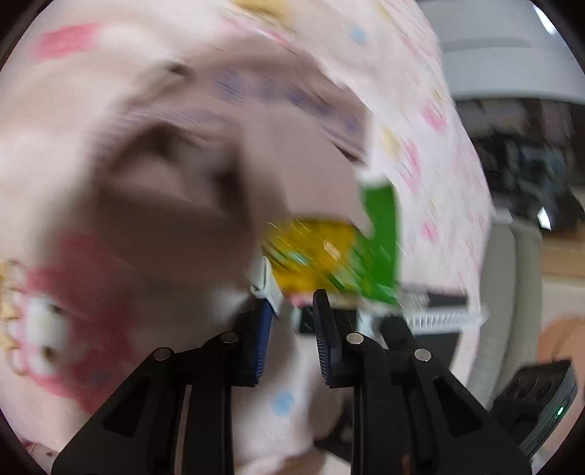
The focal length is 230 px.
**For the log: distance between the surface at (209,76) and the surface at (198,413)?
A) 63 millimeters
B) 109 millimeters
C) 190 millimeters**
B) 109 millimeters

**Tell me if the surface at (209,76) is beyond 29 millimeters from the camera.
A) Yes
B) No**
A) Yes

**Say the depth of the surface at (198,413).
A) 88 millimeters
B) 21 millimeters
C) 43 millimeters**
C) 43 millimeters

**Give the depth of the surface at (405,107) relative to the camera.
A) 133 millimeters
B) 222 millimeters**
B) 222 millimeters

